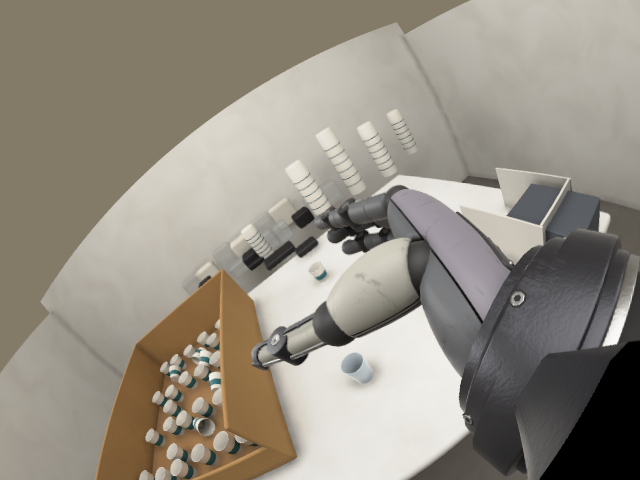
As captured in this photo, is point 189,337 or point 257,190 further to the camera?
point 257,190

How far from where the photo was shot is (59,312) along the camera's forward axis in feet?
4.93

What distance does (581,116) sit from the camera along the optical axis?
98.4 cm

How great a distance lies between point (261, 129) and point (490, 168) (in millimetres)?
2117

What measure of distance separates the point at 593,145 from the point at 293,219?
2234 millimetres

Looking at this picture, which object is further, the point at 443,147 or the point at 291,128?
the point at 443,147

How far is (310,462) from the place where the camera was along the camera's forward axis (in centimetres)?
52.0

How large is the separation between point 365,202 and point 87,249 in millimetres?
2316

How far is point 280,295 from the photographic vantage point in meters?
1.30

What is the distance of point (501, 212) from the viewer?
2.733 feet

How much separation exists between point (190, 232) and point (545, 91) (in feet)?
9.01

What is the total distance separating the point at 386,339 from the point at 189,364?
109.5cm

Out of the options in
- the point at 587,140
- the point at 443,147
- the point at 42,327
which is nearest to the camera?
the point at 587,140

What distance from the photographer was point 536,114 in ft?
4.34

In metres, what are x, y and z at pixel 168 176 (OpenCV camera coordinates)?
(-1.075, -0.451, 1.633)

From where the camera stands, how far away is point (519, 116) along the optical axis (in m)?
1.48

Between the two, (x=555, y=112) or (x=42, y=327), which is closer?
(x=555, y=112)

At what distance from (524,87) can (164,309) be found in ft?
10.66

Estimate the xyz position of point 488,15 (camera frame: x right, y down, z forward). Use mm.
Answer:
(1140, -1519, 1066)

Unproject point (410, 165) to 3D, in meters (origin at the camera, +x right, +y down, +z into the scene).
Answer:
(0.819, -0.675, 2.240)

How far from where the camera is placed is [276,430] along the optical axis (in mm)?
584

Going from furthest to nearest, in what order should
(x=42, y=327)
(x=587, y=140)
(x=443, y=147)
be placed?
(x=443, y=147) → (x=42, y=327) → (x=587, y=140)

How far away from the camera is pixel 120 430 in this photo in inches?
27.35
